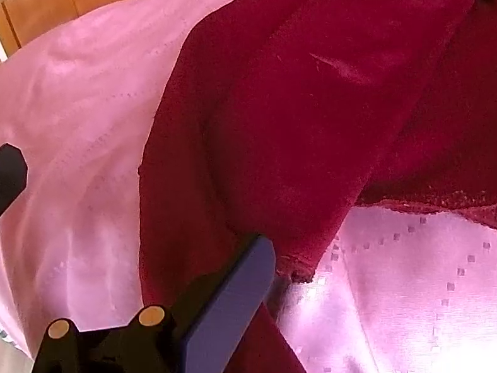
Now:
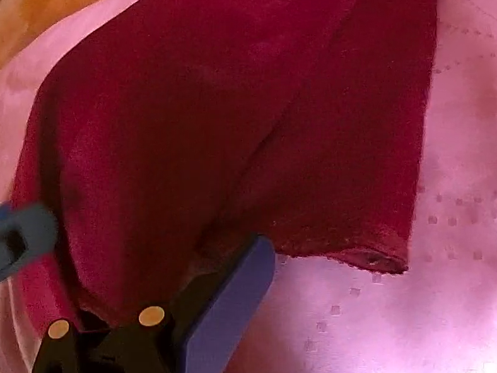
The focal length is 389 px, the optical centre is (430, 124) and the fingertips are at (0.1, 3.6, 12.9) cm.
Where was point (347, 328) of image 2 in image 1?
[481, 273]
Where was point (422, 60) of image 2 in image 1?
out of view
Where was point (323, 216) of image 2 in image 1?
[472, 183]
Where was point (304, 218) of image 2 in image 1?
[456, 184]
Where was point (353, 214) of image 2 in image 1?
out of view
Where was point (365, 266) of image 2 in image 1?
[495, 225]
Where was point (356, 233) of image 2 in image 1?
out of view
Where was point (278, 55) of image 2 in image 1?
[400, 66]
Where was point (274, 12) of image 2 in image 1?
[390, 31]
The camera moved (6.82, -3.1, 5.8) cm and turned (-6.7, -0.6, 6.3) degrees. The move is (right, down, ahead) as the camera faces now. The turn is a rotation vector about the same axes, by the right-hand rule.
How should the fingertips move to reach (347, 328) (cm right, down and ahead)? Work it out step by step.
In image 1: (481, 273)
Lens distortion: too large to triangulate
Depth: about 13.7 cm
Right of the camera: about -3.3 cm
Down from the camera: about 8.1 cm
From the fingertips = (right, down, depth) - fingertips = (-3.3, 8.1, 13.7) - (0.1, 3.6, 12.9) = (-3.4, 4.5, 0.8) cm
If I closed now, would that point be between the fingertips? no
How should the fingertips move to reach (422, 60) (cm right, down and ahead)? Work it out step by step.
In image 1: out of view, so can't triangulate
Depth: about 24.2 cm
Right of the camera = (x - centre x) * depth / focal length = (422 - 430) * 24.2 / 389 = -0.5 cm
Down from the camera = (y - centre y) * depth / focal length = (60 - 124) * 24.2 / 389 = -4.0 cm
From the fingertips = (right, down, depth) - fingertips = (-0.5, -4.0, 24.2) - (0.1, 3.6, 12.9) = (-0.6, -7.6, 11.3) cm
If I closed now, would that point be between the fingertips? no
